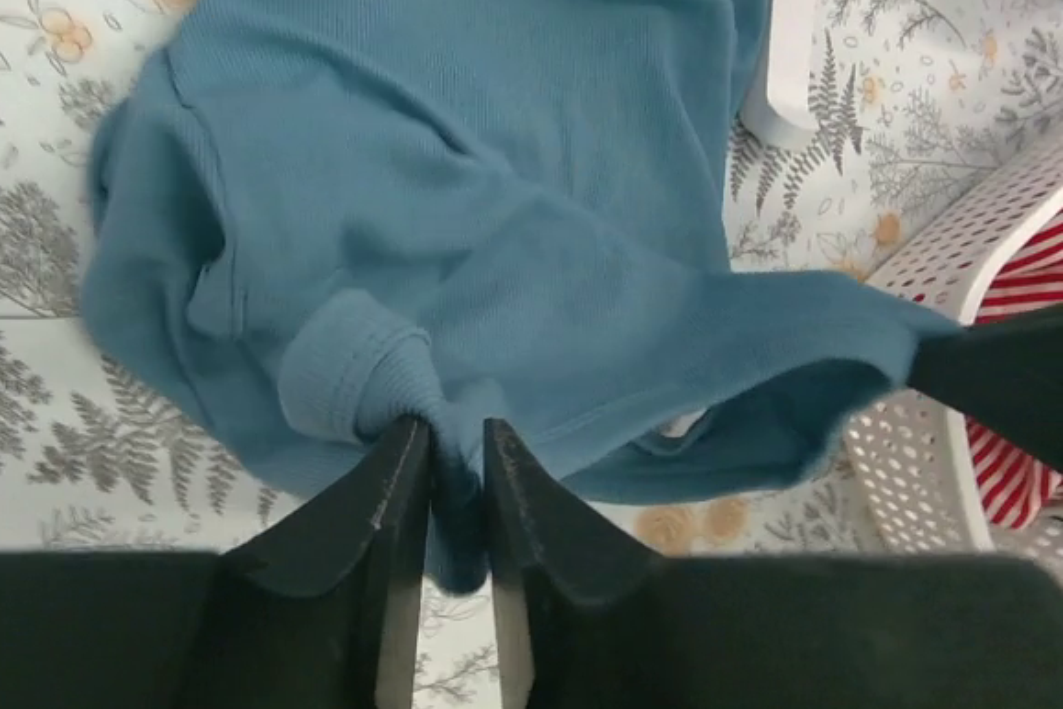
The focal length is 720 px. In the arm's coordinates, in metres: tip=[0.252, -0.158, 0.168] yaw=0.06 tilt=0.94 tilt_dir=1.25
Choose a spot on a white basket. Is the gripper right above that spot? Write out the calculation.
White basket: at (909, 447)
Spot straight below the gripper: (454, 431)
Offset right in the image ≈ 0.290 m
Offset up in the image ≈ -0.038 m
Image right, in the arm's axes = (cos(yaw), sin(yaw)) = (cos(0.06), sin(0.06)) = (0.998, 0.060)
Image up, in the arm's axes = (-sin(yaw), cos(yaw)) = (-0.060, 0.998)
Move = offset right * image right + offset up * image up = 0.290 * (0.998, 0.060) + (-0.038) * (-0.060, 0.998) = (0.292, -0.021) m
New position = tip + move = (0.252, -0.158) + (0.292, -0.021) = (0.544, -0.179) m
Distance to move = sqrt(0.292^2 + (-0.021)^2) = 0.293 m
Lined up (within 0.02 m)? 0.293 >= 0.02, so no
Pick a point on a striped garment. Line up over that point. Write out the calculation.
Striped garment: at (1016, 483)
Spot straight below the gripper: (454, 431)
Offset right in the image ≈ 0.407 m
Offset up in the image ≈ -0.070 m
Image right, in the arm's axes = (cos(yaw), sin(yaw)) = (cos(0.06), sin(0.06)) = (0.998, 0.060)
Image up, in the arm's axes = (-sin(yaw), cos(yaw)) = (-0.060, 0.998)
Move = offset right * image right + offset up * image up = 0.407 * (0.998, 0.060) + (-0.070) * (-0.060, 0.998) = (0.410, -0.045) m
New position = tip + move = (0.252, -0.158) + (0.410, -0.045) = (0.662, -0.203) m
Distance to move = sqrt(0.410^2 + (-0.045)^2) = 0.412 m
Lined up already (within 0.02 m)? 0.412 >= 0.02, so no
